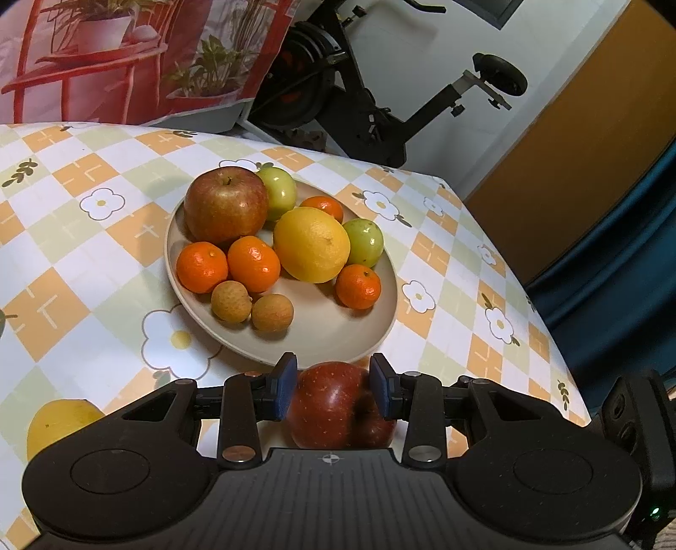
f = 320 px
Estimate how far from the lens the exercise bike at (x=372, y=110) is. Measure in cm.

92.4 centimetres

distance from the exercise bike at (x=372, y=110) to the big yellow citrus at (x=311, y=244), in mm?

905 millimetres

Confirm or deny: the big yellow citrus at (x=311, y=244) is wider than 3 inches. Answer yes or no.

No

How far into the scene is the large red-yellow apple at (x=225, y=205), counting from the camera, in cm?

20.3 centimetres

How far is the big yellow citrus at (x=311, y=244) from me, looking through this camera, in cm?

22.1 centimetres

